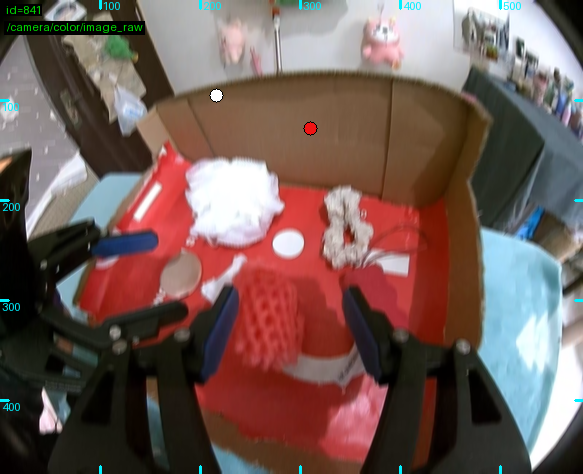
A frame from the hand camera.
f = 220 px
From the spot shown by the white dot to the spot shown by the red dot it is 10 cm.
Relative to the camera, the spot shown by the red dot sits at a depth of 19 cm.
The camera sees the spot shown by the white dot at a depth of 19 cm.
